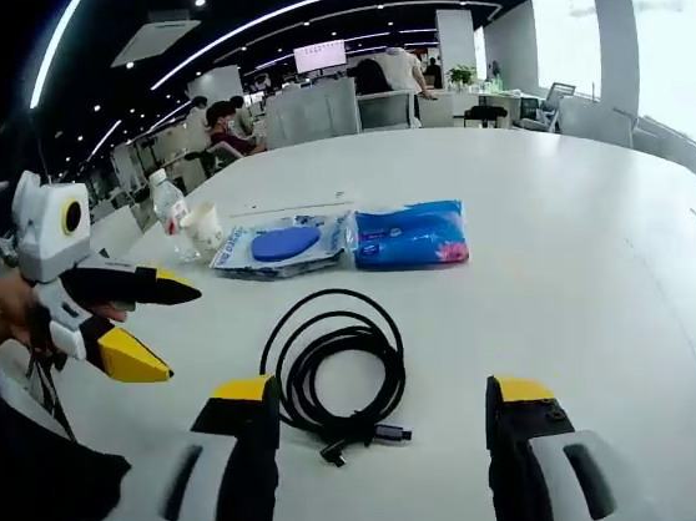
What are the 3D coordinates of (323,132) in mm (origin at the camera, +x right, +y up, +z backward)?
(-128, 614, -1165)

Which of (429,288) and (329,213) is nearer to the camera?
(429,288)

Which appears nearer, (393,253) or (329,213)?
(393,253)

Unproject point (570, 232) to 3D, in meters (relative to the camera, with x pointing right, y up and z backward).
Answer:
(0.333, 0.044, -0.292)

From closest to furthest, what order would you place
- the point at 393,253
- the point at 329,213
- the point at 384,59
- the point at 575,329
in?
the point at 575,329
the point at 393,253
the point at 329,213
the point at 384,59

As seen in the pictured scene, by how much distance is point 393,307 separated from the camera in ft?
0.87

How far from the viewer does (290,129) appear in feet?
3.94

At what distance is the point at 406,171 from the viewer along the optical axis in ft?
1.80

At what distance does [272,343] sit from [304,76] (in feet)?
11.77

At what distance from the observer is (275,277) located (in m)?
0.34

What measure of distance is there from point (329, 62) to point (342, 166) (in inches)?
118.40

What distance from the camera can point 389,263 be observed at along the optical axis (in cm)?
30.5

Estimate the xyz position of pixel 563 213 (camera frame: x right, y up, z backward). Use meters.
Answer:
(0.357, 0.081, -0.329)

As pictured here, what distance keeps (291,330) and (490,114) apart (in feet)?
9.31

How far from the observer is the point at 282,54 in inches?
153.85

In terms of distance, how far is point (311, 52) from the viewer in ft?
8.46

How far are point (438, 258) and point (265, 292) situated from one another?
21.7cm

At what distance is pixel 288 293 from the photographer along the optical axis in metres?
0.31

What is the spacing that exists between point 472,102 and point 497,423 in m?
3.38

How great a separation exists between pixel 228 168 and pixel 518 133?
1179mm

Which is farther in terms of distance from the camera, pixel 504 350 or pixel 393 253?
pixel 393 253

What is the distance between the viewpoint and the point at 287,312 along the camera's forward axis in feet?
0.93

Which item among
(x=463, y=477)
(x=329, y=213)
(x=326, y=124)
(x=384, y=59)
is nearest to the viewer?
(x=463, y=477)
